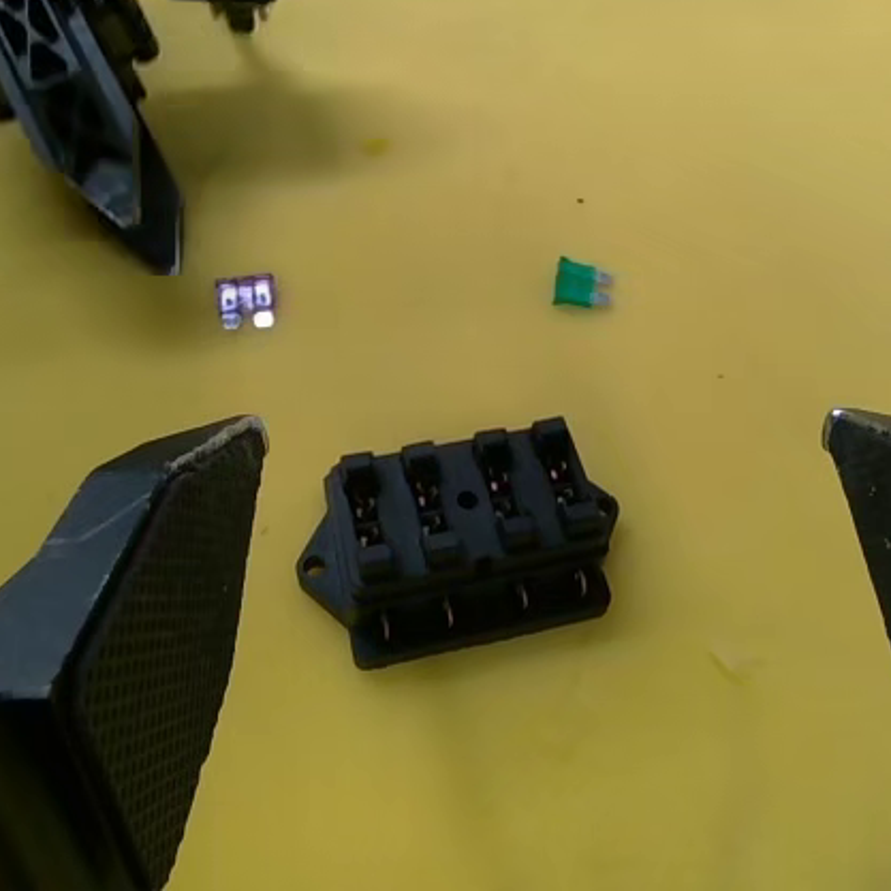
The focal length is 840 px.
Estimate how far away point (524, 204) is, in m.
0.294
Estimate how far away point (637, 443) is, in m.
0.236
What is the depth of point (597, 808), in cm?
17.7
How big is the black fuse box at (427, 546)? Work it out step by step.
Actual size ≈ 8.3 cm
Edges: (298, 576), (616, 503)
Apparent size = √((616 - 298)² + (576 - 503)²) = 326 px
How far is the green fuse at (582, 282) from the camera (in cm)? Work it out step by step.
Actual size ≈ 1.8 cm
Edges: (556, 280), (609, 285)
Apparent size = √((609 - 556)² + (285 - 280)²) = 53 px
Distance from the camera = focal length · actual size / apparent size = 840 · 1.8 / 53 = 28.5 cm
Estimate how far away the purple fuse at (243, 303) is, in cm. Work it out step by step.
Actual size ≈ 1.7 cm
Edges: (218, 306), (276, 300)
Apparent size = √((276 - 218)² + (306 - 300)²) = 58 px
Distance from the camera = focal length · actual size / apparent size = 840 · 1.7 / 58 = 24.6 cm
